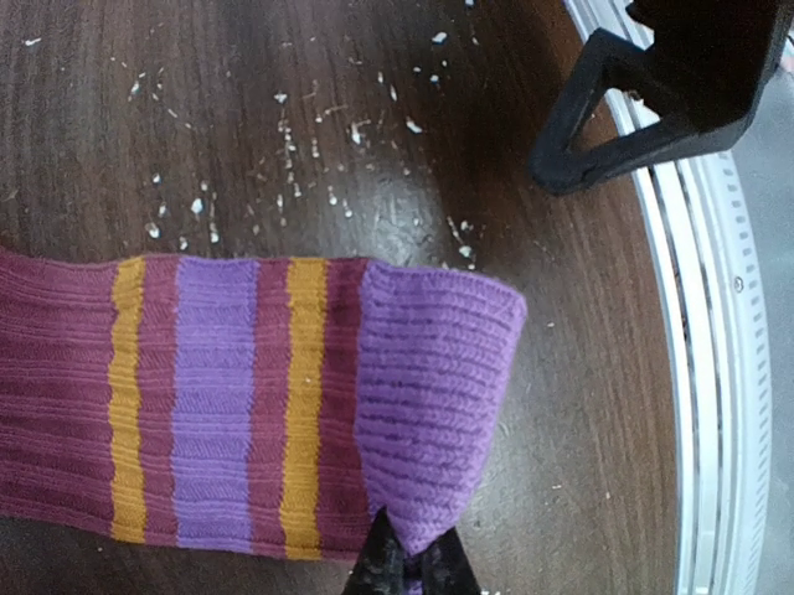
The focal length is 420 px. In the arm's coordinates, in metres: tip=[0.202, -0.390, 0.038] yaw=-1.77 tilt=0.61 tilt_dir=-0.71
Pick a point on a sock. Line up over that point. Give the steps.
Sock: pixel (236, 405)
Going straight down, the gripper lands at: (378, 487)
Gap right in the picture ≈ -0.042 m
Gap up in the picture ≈ 0.027 m
Picture right, in the arm's axes = (cos(yaw), sin(yaw)) = (cos(-1.77), sin(-1.77)) = (-0.198, -0.980)
Picture up, in the arm's axes = (-sin(yaw), cos(yaw)) = (0.980, -0.198)
Move = gap right × picture right + gap up × picture up = -0.042 × (-0.198, -0.980) + 0.027 × (0.980, -0.198) = (0.035, 0.036) m
New position = tip + move = (0.202, -0.390) + (0.035, 0.036) = (0.237, -0.354) m
Distance to move = √(0.035² + 0.036²) = 0.050 m
Lined up to begin with (within 0.02 m)? 0.050 ≥ 0.02, so no
